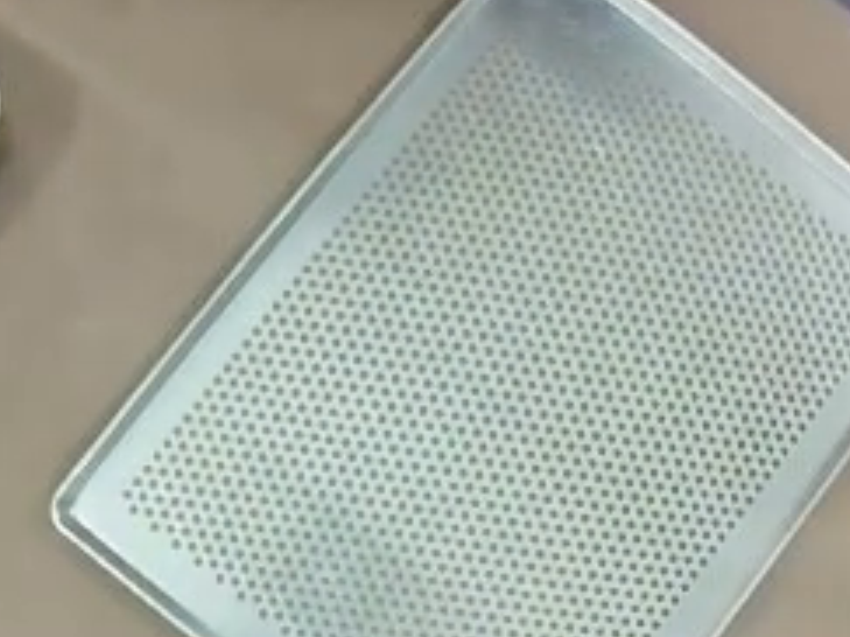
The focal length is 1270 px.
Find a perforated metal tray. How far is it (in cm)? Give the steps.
Position in the image: (508, 411)
Opposite edges: (283, 211), (754, 586)
Apparent size = √((754 - 283)² + (586 - 211)²) = 602 px
Real size ≈ 30.8 cm
Distance from the camera = focal length · real size / apparent size = 1270 · 30.8 / 602 = 65.0 cm
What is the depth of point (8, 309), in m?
0.634
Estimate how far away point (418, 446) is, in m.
0.632
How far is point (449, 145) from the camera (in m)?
0.639
